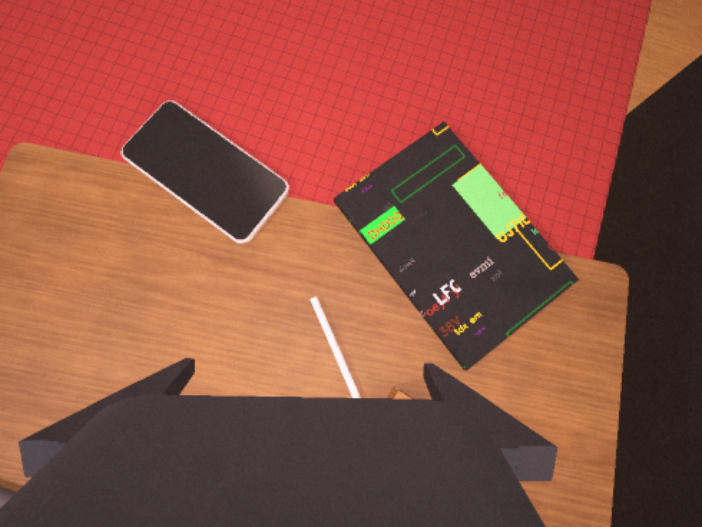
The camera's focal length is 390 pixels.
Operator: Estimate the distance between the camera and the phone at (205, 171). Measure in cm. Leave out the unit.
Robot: 36.9
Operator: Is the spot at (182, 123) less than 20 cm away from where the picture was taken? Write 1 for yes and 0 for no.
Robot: 0
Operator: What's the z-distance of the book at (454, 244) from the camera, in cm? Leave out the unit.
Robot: 35.6
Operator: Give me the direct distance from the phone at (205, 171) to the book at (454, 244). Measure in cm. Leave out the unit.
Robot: 24.2
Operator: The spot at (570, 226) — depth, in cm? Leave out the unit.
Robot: 37.3
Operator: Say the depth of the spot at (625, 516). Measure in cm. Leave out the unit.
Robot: 59.3
